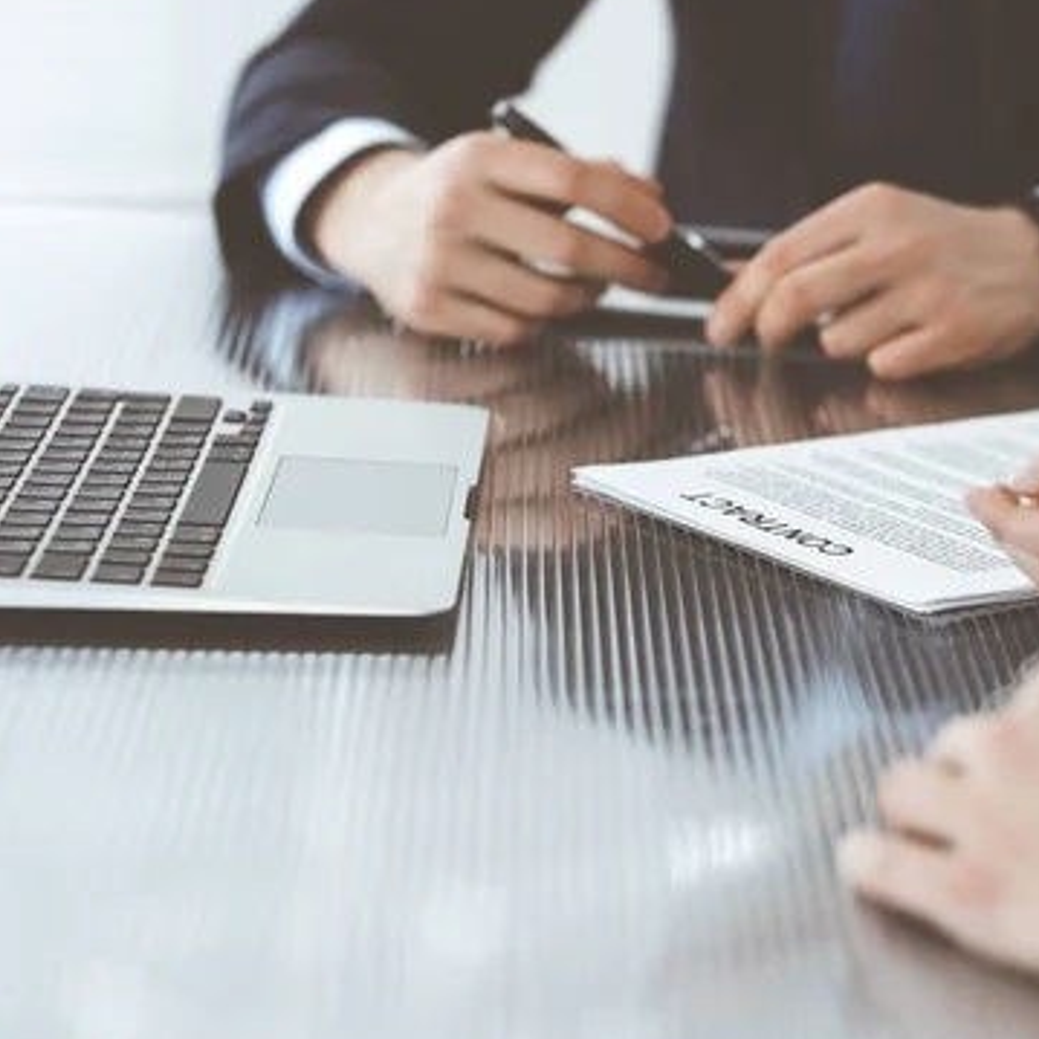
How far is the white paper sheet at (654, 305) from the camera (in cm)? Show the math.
Edge pixels: (600, 298), (709, 314)
Real span ≈ 7.4 cm
Apparent span = √((709 − 600)² + (314 − 298)²) = 110 px
Focal length ≈ 2020 px
Depth = focal length × real span / apparent span = 2020 × 7.4 / 110 = 135.9 cm
